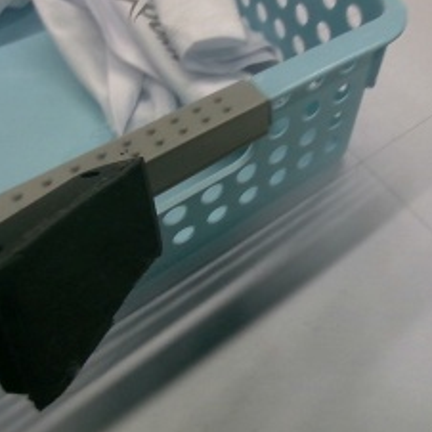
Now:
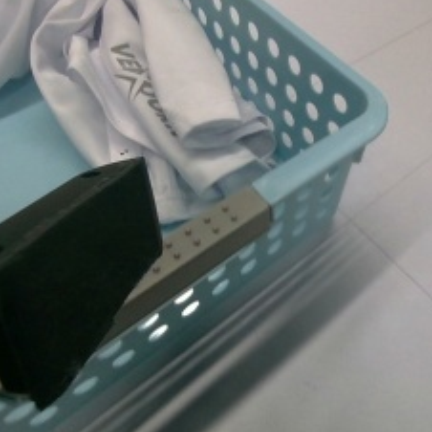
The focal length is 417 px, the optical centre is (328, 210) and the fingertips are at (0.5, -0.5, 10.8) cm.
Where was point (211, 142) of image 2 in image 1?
[214, 67]
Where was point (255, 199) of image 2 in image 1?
[251, 92]
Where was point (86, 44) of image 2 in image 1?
out of view
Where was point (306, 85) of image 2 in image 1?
[318, 0]
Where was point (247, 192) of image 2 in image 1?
[243, 83]
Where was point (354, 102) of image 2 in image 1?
[369, 11]
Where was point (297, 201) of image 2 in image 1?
[302, 120]
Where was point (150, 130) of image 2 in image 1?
[150, 54]
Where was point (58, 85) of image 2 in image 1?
[57, 7]
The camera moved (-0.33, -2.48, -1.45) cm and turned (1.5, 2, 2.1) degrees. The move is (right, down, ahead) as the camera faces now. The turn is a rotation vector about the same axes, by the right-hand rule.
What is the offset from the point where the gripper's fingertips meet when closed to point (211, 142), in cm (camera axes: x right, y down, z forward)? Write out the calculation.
In image 1: (214, 67)
Lens distortion: small
Corrected for the turn = (214, 67) rotated by (-1.5, -2, -2.1) degrees = (194, 82)
Disparity in y = 82 - 142 = -60 px
Pixels from centre = 82 - 210 = -128 px
Depth = (focal length * move down - pixels from centre * move ahead) / disparity = (417 * (-2.48) - (-128) * (-1.45)) / (-60) = (-1034.16 - 185.6) / (-60) = -1219.76 / (-60) = 20.3 cm
Right of the camera = (x - centre x) * depth / focal length = (211 - 328) * 20.3 / 417 = -5.7 cm
Down from the camera = (y - centre y) * depth / focal length = (142 - 210) * 20.3 / 417 = -3.3 cm
From the fingertips = (right, down, depth) - fingertips = (-5.7, -3.3, 20.3) - (0.5, -0.5, 10.8) = (-6.2, -2.8, 9.5) cm
If I closed now, would that point be between the fingertips? no
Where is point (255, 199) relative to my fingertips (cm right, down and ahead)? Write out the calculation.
In image 1: (251, 92)
Lens distortion: small
Corrected for the turn = (251, 92) rotated by (-1.5, -2, -2.1) degrees = (232, 106)
Disparity in y = 106 - 199 = -93 px
Pixels from centre = 106 - 210 = -104 px
Depth = (focal length * move down - pixels from centre * move ahead) / disparity = (417 * (-2.48) - (-104) * (-1.45)) / (-93) = (-1034.16 - 150.8) / (-93) = -1184.96 / (-93) = 12.7 cm
Right of the camera = (x - centre x) * depth / focal length = (255 - 328) * 12.7 / 417 = -2.2 cm
Down from the camera = (y - centre y) * depth / focal length = (199 - 210) * 12.7 / 417 = -0.3 cm
From the fingertips = (right, down, depth) - fingertips = (-2.2, -0.3, 12.7) - (0.5, -0.5, 10.8) = (-2.7, 0.2, 1.9) cm
If I closed now, would that point be between the fingertips? no
